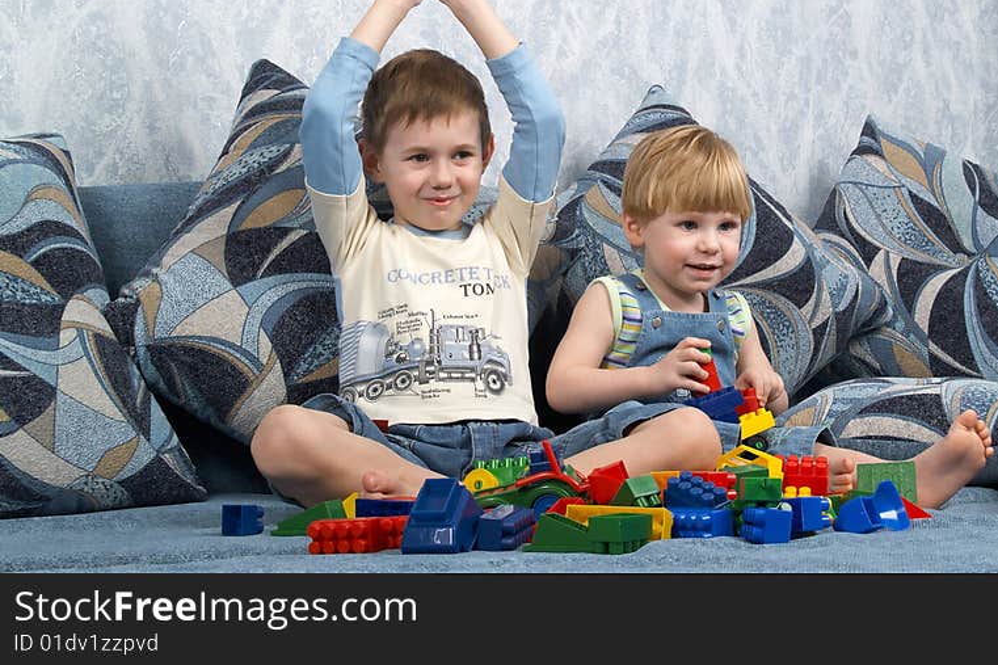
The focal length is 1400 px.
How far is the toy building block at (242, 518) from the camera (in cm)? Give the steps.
Edge pixels: (221, 520), (264, 520)
True span ~ 3.9 cm
Apparent span = 264 - 221 = 43 px
Depth = focal length * true span / apparent span = 1400 * 3.9 / 43 = 127.0 cm
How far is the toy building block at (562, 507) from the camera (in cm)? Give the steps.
Edge pixels: (543, 512), (586, 502)
True span ~ 3.9 cm
Apparent span = sqrt((586 - 543)**2 + (512 - 502)**2) = 44 px
Depth = focal length * true span / apparent span = 1400 * 3.9 / 44 = 124.1 cm
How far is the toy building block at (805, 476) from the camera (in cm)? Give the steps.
Edge pixels: (783, 476), (828, 476)
True span ~ 4.4 cm
Apparent span = 828 - 783 = 45 px
Depth = focal length * true span / apparent span = 1400 * 4.4 / 45 = 136.9 cm
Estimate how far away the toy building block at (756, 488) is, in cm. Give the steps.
Edge pixels: (735, 488), (782, 488)
True span ~ 4.0 cm
Apparent span = 782 - 735 = 47 px
Depth = focal length * true span / apparent span = 1400 * 4.0 / 47 = 119.1 cm
